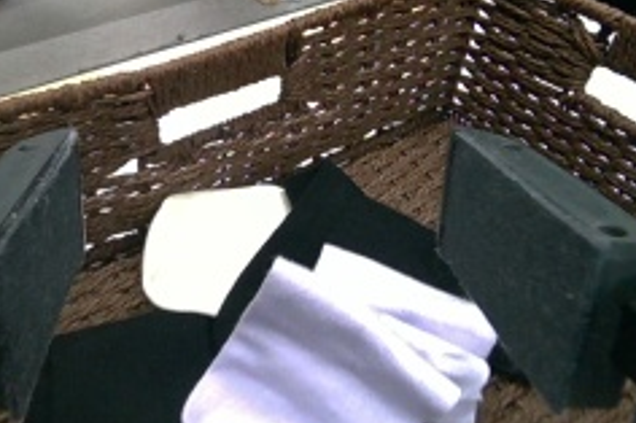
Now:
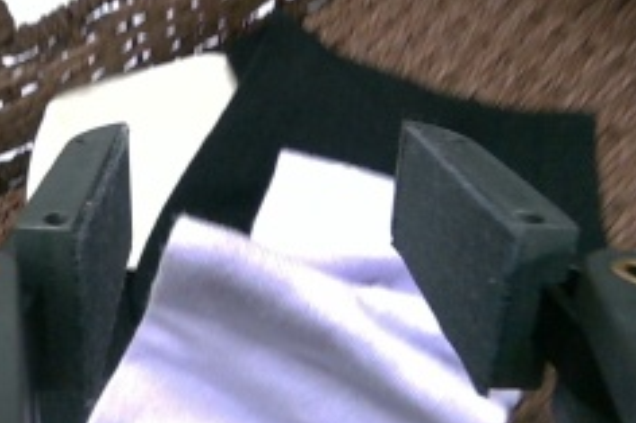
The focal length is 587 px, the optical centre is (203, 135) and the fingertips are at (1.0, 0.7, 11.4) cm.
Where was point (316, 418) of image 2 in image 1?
[342, 408]
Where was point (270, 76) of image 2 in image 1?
[319, 199]
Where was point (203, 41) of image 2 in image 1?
[263, 177]
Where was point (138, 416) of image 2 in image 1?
[215, 411]
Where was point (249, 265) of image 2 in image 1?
[318, 296]
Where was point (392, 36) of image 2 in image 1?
[393, 191]
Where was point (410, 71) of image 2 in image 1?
[406, 215]
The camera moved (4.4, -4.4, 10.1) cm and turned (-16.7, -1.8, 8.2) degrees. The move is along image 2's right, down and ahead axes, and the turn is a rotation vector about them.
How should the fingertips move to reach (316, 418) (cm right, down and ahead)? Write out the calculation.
Same point in image 1: (342, 408)
Lens distortion: small
With the camera's turn undone = (342, 408) rotated by (16.7, 1.8, -8.2) degrees = (373, 200)
Shift in y = 200 - 418 = -218 px
Pixels from centre = 200 - 135 = 65 px
Depth = (focal length * move down - pixels from centre * move ahead) / shift = (587 * (-4.4) - 65 * 10.1) / (-218) = (-2582.8 - 656.5) / (-218) = -3239.3 / (-218) = 14.9 cm
Right of the camera = (x - centre x) * depth / focal length = (316 - 203) * 14.9 / 587 = 2.9 cm
Down from the camera = (y - centre y) * depth / focal length = (418 - 135) * 14.9 / 587 = 7.2 cm
From the fingertips = (right, down, depth) - fingertips = (2.9, 7.2, 14.9) - (1.0, 0.7, 11.4) = (1.9, 6.5, 3.5) cm
Between the fingers? no
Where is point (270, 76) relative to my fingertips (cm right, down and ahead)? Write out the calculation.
Same point in image 1: (319, 199)
Lens distortion: small
With the camera's turn undone = (319, 199) rotated by (16.7, 1.8, -8.2) degrees = (336, 8)
Shift in y = 8 - 76 = -68 px
Pixels from centre = 8 - 135 = -127 px
Depth = (focal length * move down - pixels from centre * move ahead) / shift = (587 * (-4.4) - (-127) * 10.1) / (-68) = (-2582.8 - (-1282.7)) / (-68) = -1300.1 / (-68) = 19.1 cm
Right of the camera = (x - centre x) * depth / focal length = (270 - 203) * 19.1 / 587 = 2.2 cm
Down from the camera = (y - centre y) * depth / focal length = (76 - 135) * 19.1 / 587 = -1.9 cm
From the fingertips = (right, down, depth) - fingertips = (2.2, -1.9, 19.1) - (1.0, 0.7, 11.4) = (1.2, -2.6, 7.7) cm
Between the fingers? no
